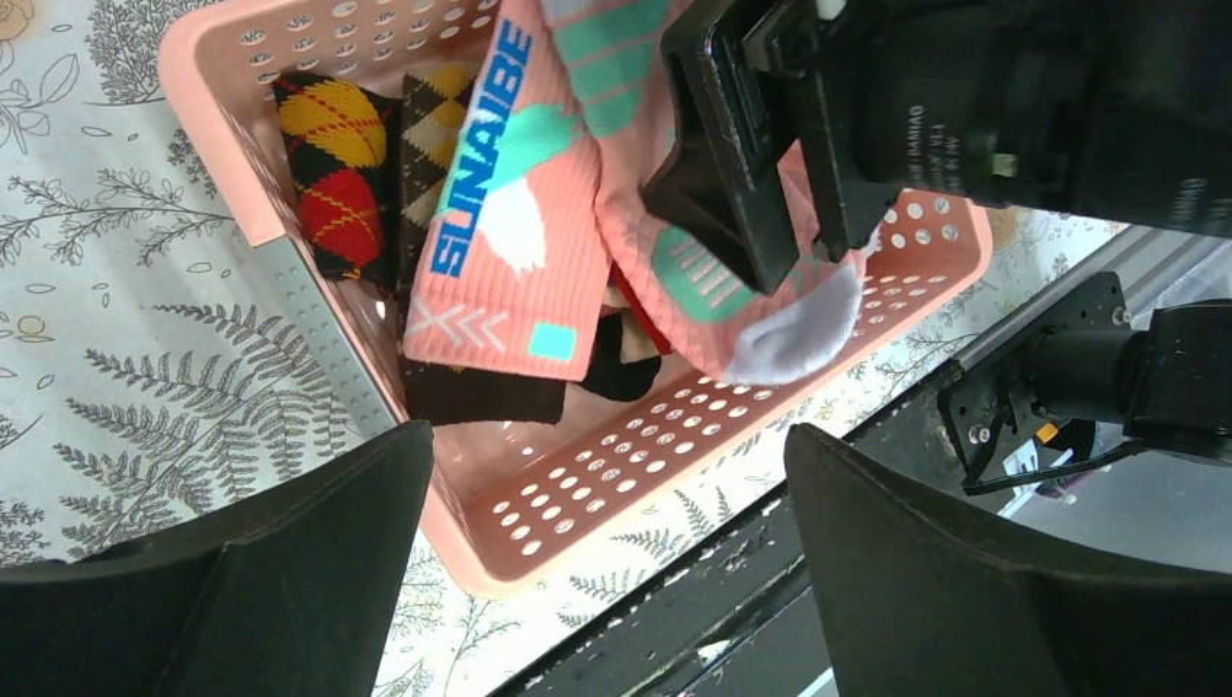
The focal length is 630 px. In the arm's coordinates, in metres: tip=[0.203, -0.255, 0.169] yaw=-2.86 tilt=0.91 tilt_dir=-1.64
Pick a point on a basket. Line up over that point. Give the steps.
Basket: pixel (532, 494)
Spot straight below the gripper: (487, 386)
Error right in the image ≈ 0.018 m
Error up in the image ≈ -0.049 m
Image right, in the arm's axes = (cos(yaw), sin(yaw)) = (cos(-2.86), sin(-2.86)) = (-0.961, -0.278)
Image up, in the arm's axes = (-sin(yaw), cos(yaw)) = (0.278, -0.961)
Move = error right · image right + error up · image up = 0.018 · (-0.961, -0.278) + (-0.049) · (0.278, -0.961) = (-0.031, 0.042) m
New position = tip + move = (0.203, -0.255) + (-0.031, 0.042) = (0.172, -0.213) m
Distance to move = √((-0.031)² + 0.042²) = 0.052 m
Lined up to begin with (within 0.02 m)? 0.052 ≥ 0.02, so no
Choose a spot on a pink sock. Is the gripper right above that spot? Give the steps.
Pink sock: pixel (510, 279)
Spot straight below the gripper: (487, 386)
Error right in the image ≈ 0.001 m
Error up in the image ≈ 0.044 m
Image right, in the arm's axes = (cos(yaw), sin(yaw)) = (cos(-2.86), sin(-2.86)) = (-0.961, -0.278)
Image up, in the arm's axes = (-sin(yaw), cos(yaw)) = (0.278, -0.961)
Move = error right · image right + error up · image up = 0.001 · (-0.961, -0.278) + 0.044 · (0.278, -0.961) = (0.011, -0.043) m
New position = tip + move = (0.203, -0.255) + (0.011, -0.043) = (0.214, -0.298) m
Distance to move = √(0.011² + (-0.043)²) = 0.044 m
Lined up (within 0.02 m)? 0.044 ≥ 0.02, so no
